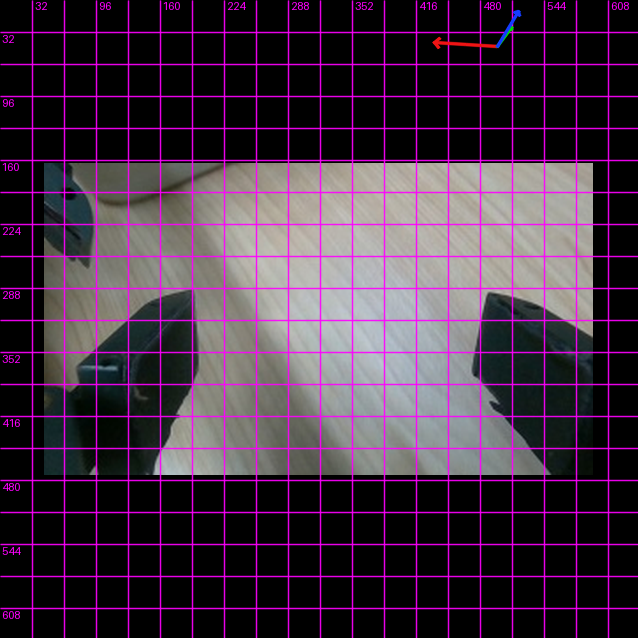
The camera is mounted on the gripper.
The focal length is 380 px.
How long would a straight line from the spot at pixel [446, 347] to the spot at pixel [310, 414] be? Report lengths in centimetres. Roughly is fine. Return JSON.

{"result_cm": 6}

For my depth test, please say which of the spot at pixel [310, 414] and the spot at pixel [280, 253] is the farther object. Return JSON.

{"result": "spot at pixel [280, 253]"}

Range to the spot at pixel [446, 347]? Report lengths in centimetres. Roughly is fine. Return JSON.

{"result_cm": 15}

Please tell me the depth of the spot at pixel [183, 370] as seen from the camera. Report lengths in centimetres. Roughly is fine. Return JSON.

{"result_cm": 8}

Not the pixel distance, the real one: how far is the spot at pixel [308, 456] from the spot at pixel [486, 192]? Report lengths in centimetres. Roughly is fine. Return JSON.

{"result_cm": 16}

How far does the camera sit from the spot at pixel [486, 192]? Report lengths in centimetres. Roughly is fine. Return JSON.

{"result_cm": 20}

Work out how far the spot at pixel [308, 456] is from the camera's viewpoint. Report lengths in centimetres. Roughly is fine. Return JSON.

{"result_cm": 13}

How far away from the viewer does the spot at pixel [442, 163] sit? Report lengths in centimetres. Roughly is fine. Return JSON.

{"result_cm": 21}

